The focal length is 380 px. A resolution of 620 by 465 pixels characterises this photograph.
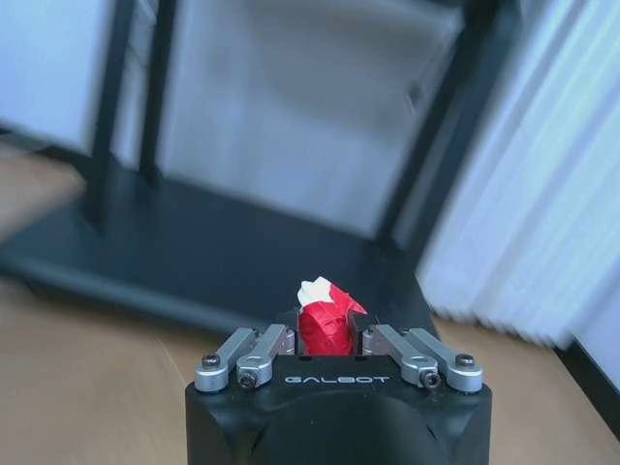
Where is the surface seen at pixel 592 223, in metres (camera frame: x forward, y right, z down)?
(0.709, 0.546, -0.021)

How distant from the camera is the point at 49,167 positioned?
92.6 cm

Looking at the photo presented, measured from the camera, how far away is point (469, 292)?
789mm

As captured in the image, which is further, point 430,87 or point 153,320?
point 430,87

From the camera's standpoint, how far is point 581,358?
32.82 inches

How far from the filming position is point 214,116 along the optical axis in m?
0.848

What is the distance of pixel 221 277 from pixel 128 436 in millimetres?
245

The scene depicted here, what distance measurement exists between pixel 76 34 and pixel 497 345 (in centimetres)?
115.6

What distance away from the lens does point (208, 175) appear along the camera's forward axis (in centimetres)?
90.6

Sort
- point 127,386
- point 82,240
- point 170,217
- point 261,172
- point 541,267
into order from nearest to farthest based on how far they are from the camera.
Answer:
point 127,386, point 82,240, point 170,217, point 541,267, point 261,172

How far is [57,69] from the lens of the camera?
0.845 meters

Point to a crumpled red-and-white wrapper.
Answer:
(326,320)

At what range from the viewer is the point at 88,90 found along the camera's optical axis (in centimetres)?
85.1

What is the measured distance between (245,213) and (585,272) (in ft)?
2.291

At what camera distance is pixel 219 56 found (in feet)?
2.611

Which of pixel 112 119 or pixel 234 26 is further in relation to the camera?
pixel 234 26

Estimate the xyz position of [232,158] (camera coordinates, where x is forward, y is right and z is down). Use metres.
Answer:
(0.882, -0.168, -0.177)

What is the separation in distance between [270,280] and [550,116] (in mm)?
555
